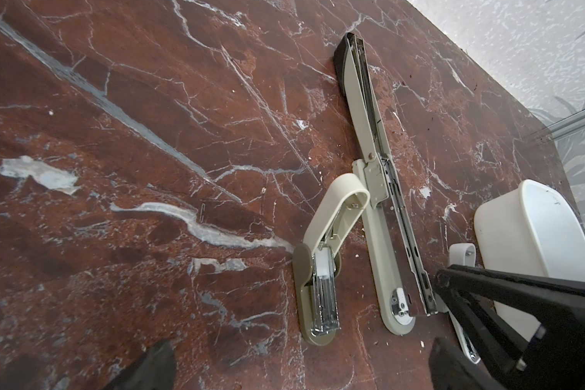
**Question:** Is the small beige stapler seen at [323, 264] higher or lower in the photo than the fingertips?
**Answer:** Higher

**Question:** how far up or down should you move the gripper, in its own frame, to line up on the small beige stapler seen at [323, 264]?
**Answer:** Down 30 mm

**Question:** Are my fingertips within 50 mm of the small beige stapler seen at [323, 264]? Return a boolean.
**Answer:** False

